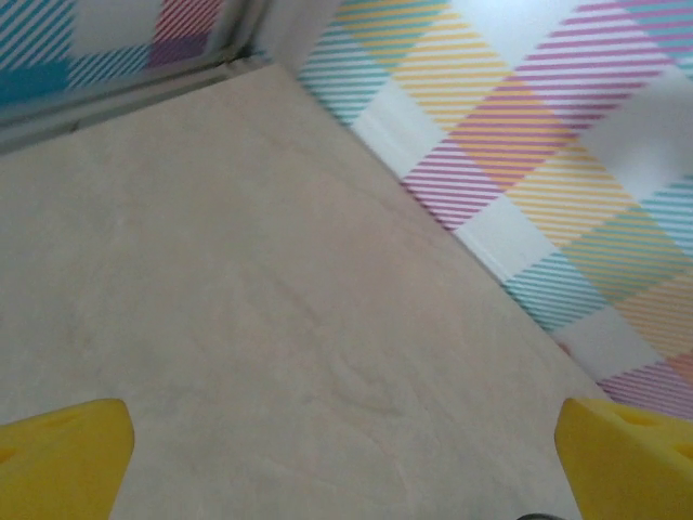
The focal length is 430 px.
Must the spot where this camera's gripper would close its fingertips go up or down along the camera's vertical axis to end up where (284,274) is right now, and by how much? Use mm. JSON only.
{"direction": "up", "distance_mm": 25}

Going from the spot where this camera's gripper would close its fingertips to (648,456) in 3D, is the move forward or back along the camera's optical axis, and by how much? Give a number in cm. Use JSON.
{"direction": "back", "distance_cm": 2.5}

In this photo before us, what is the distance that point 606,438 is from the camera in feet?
0.25

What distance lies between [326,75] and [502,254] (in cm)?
29.0

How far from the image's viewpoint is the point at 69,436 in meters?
0.07

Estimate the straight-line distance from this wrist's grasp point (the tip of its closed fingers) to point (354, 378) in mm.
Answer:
245

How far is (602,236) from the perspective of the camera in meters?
0.43

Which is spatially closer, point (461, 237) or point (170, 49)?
point (170, 49)

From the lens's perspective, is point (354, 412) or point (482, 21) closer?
point (354, 412)

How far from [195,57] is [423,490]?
0.48 metres

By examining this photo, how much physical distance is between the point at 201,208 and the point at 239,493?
0.667 feet

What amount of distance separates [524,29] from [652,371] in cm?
40.0

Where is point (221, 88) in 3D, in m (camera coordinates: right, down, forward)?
(-0.116, -0.170, 0.414)

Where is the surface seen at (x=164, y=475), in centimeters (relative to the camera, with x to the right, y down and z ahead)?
(-9.7, 11.8, 23.2)

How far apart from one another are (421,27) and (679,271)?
1.151 feet

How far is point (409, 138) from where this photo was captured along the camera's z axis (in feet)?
1.56

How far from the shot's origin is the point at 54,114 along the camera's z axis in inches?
13.02

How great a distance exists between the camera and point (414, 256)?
448mm

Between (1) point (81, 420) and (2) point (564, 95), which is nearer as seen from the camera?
(1) point (81, 420)

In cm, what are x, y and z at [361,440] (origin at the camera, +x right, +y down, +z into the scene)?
(1.5, 13.0, 30.8)

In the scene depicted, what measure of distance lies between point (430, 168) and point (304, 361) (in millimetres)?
278

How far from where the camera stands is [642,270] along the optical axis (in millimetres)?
433

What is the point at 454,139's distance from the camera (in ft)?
1.49

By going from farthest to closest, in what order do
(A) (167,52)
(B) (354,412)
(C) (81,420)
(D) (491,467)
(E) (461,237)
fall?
(E) (461,237)
(A) (167,52)
(D) (491,467)
(B) (354,412)
(C) (81,420)

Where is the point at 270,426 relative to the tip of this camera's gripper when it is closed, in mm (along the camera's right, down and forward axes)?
(-47, 73, 185)

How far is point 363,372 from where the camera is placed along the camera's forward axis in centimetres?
34.0

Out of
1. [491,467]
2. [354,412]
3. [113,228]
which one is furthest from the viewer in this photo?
[491,467]
